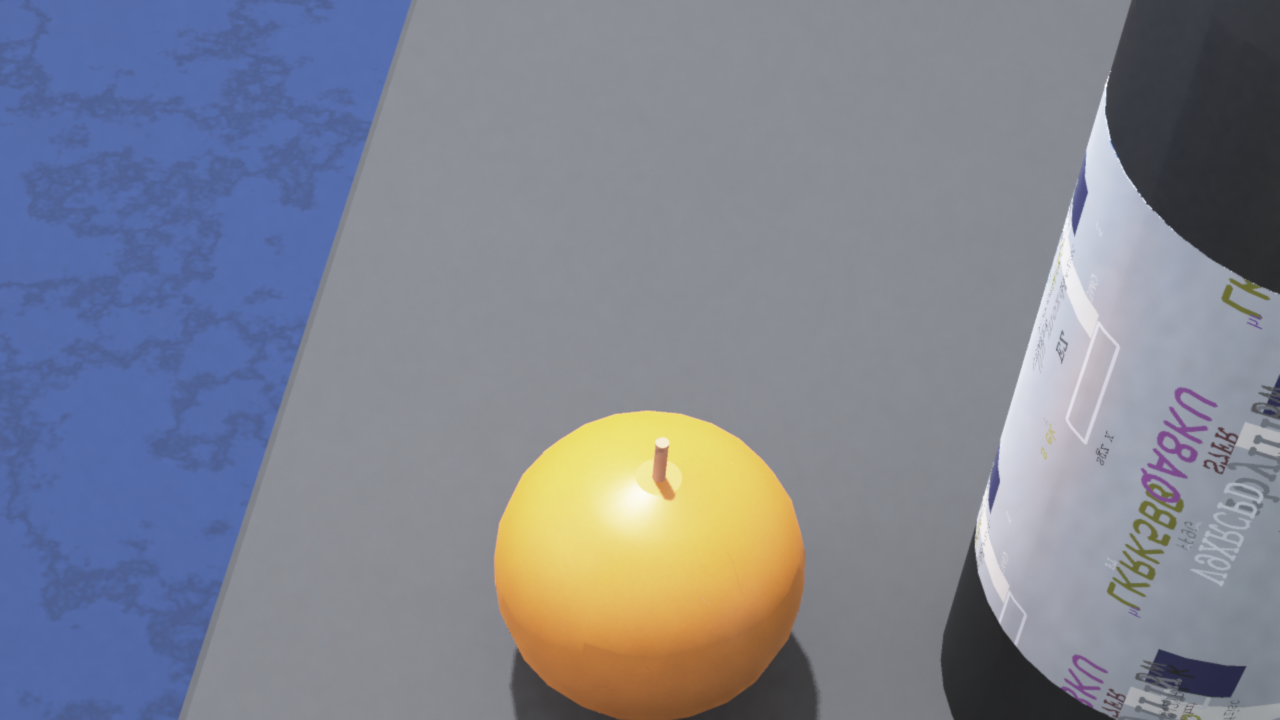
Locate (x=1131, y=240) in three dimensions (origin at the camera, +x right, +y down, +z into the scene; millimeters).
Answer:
(73, -18, 308)

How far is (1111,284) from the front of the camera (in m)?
0.316

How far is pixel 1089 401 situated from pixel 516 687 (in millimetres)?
141

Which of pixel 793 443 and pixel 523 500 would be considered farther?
pixel 793 443

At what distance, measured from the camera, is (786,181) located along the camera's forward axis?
51.8 centimetres

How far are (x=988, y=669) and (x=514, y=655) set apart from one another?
3.76 inches

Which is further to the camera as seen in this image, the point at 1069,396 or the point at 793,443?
the point at 793,443

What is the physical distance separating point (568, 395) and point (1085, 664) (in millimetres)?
146

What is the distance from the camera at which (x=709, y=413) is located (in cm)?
46.7

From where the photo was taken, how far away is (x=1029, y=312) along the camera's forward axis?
19.42 inches

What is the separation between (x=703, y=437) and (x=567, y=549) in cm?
3.5

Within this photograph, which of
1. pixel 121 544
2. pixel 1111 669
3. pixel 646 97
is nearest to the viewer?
pixel 1111 669

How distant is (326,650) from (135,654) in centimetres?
75.4

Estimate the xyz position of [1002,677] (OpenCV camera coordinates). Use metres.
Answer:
(0.068, 0.060, 0.391)

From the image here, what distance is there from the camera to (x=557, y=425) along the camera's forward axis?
1.515 feet

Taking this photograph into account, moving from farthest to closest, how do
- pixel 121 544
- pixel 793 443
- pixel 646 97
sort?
1. pixel 121 544
2. pixel 646 97
3. pixel 793 443

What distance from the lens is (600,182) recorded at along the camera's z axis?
0.514 m

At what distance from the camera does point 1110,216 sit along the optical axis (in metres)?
0.312

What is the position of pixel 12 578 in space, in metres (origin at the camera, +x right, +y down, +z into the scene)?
(-0.352, 0.123, 1.164)

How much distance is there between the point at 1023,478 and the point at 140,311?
1.016m

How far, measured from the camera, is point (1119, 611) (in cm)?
35.2

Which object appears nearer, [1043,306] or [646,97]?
[1043,306]

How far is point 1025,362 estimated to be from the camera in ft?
1.191
